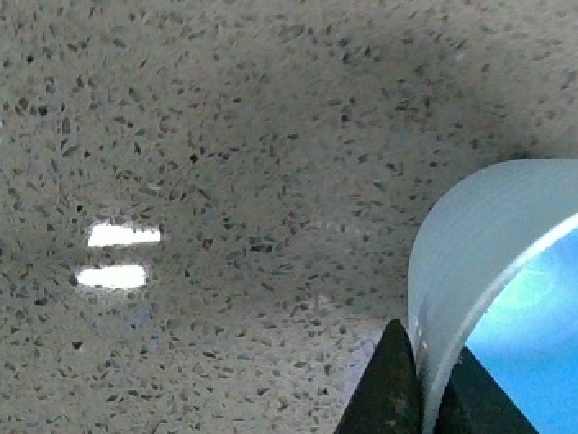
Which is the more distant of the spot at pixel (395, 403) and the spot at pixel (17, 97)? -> The spot at pixel (17, 97)
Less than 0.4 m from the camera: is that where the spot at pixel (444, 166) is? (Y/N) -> Y
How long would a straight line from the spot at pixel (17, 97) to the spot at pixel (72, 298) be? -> 0.049 m
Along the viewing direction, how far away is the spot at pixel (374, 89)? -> 0.165 m
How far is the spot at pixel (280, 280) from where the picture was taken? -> 0.169 m
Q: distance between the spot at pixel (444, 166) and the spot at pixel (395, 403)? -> 0.103 m
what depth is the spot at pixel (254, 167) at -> 0.164 m
